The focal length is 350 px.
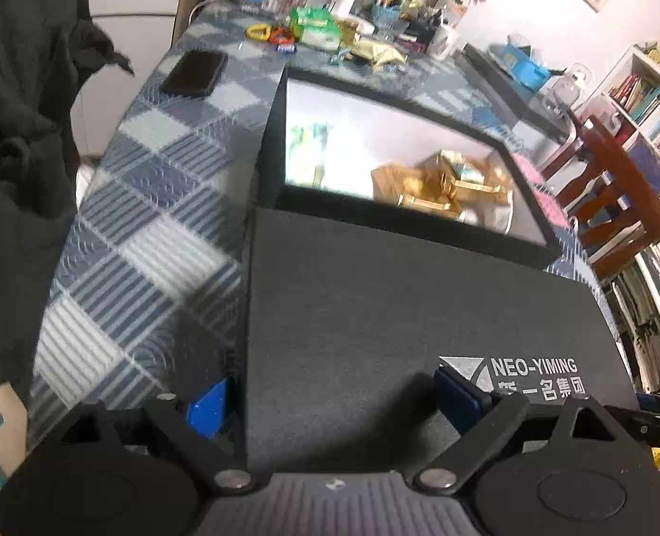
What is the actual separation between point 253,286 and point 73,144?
0.568 m

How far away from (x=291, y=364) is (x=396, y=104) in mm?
359

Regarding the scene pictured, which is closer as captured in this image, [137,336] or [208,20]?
[137,336]

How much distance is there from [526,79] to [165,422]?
1501 mm

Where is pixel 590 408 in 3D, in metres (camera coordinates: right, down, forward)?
(0.073, 0.038, 0.073)

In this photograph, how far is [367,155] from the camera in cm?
44.6

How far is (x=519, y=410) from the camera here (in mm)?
80

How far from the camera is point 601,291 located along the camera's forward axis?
568 millimetres

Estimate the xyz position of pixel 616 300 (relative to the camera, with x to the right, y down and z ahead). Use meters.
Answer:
(1.039, 0.096, 0.955)

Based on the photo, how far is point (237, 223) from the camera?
0.343 metres

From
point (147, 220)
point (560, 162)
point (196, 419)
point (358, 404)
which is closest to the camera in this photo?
point (196, 419)

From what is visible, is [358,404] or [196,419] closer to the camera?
[196,419]

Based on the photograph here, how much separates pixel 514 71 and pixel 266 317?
1.448 meters

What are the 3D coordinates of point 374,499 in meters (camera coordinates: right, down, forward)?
(0.008, 0.040, 0.052)

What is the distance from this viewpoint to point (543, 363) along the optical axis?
0.176 meters

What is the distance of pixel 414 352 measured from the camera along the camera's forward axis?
0.497 feet

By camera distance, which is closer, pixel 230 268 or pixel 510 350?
pixel 510 350

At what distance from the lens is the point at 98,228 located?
0.281 m

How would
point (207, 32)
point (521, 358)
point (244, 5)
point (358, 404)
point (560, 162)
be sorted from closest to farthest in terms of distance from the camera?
point (358, 404), point (521, 358), point (207, 32), point (244, 5), point (560, 162)

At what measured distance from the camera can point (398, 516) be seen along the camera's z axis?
4.7 centimetres

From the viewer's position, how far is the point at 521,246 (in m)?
0.310

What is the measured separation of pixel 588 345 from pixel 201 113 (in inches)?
19.75
